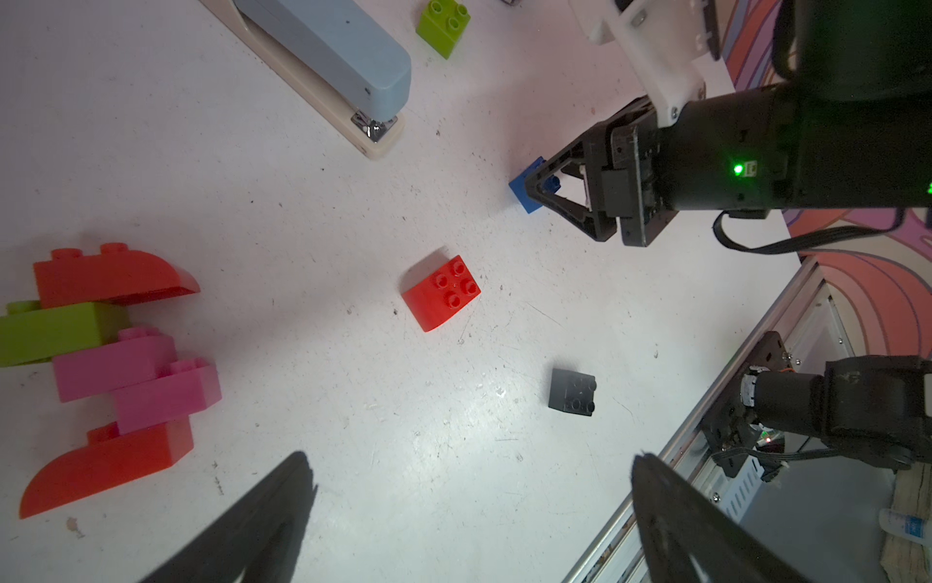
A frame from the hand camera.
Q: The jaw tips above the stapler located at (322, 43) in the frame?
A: No.
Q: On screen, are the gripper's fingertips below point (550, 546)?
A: No.
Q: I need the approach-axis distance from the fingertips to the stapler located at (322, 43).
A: Still 15.0 cm.
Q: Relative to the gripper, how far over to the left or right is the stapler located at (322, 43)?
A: It's 7.8 cm left.
